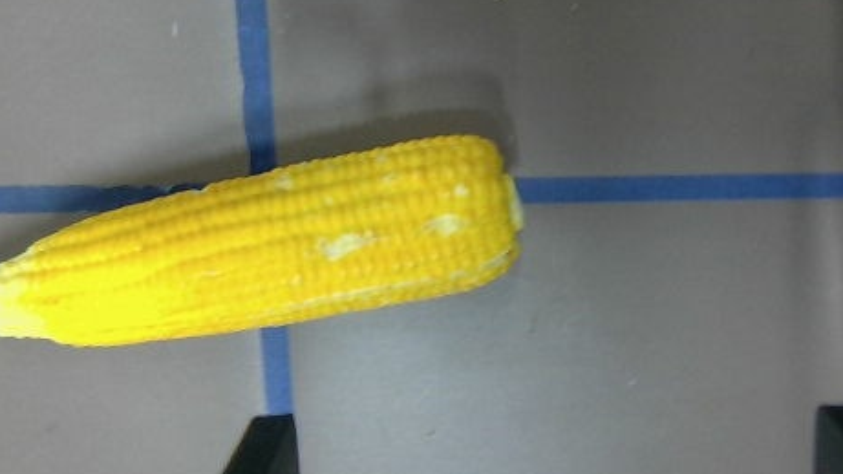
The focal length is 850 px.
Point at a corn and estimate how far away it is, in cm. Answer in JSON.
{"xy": [416, 220], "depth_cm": 25.6}
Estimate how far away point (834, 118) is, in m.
0.306
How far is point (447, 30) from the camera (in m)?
0.288
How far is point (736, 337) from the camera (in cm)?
32.5
